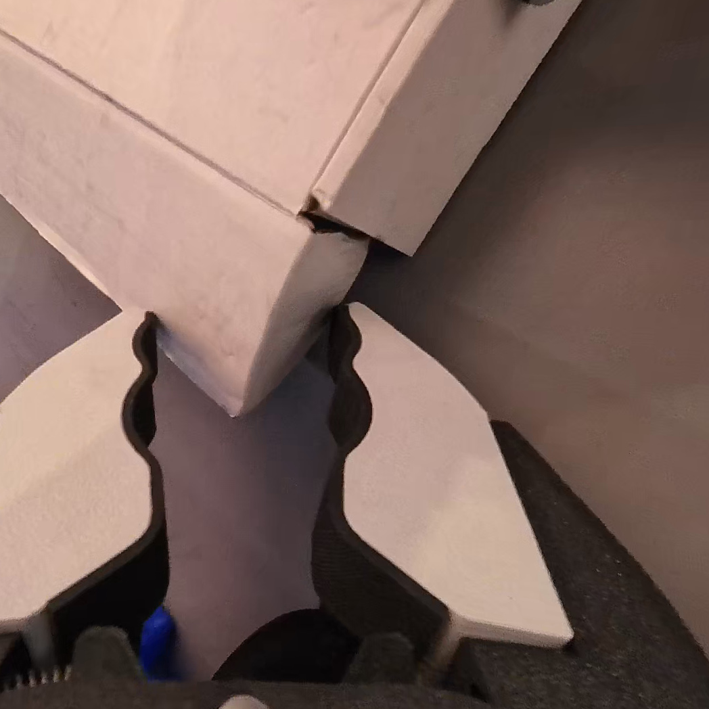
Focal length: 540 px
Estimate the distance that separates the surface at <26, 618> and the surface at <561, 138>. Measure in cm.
It's about 14.3 centimetres.
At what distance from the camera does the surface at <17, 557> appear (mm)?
61 millimetres or so.
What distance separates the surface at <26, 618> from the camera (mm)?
I'd estimate 56 millimetres.
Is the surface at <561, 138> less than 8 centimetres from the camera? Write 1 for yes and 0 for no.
0
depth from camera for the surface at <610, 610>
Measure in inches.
The depth is 2.8 inches.
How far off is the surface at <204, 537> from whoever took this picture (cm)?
About 17.8 centimetres.
